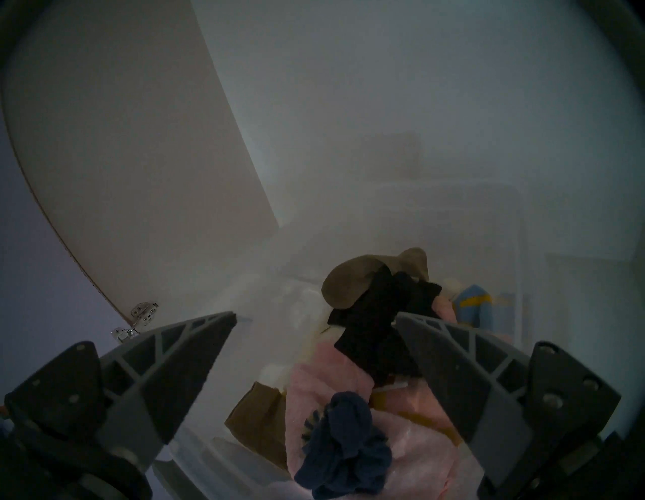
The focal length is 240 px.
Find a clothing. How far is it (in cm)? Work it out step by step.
Position in the image: (348, 280)
Edge pixels: (322, 293), (426, 257)
Apparent span = √((426 - 322)² + (293 - 257)²) = 110 px
Actual span ≈ 17.5 cm
Depth = focal length · actual span / apparent span = 240 · 17.5 / 110 = 38.2 cm
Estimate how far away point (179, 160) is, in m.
0.551
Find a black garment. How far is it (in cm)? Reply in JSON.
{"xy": [370, 342], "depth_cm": 28.2}
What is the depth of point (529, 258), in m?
0.443
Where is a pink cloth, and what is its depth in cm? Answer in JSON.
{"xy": [424, 455], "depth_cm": 19.5}
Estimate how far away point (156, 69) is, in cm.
46.6
